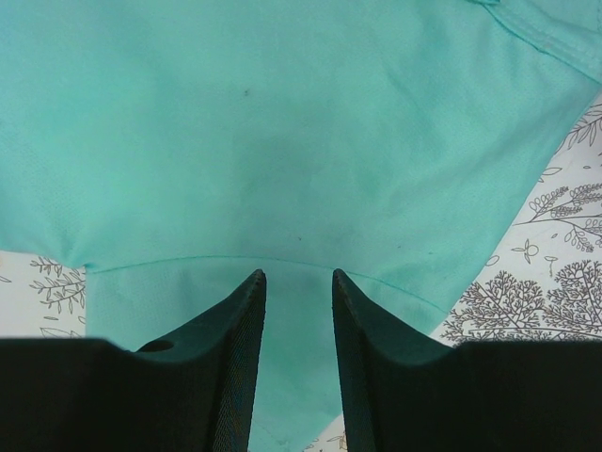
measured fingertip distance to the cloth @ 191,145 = 8.2 cm
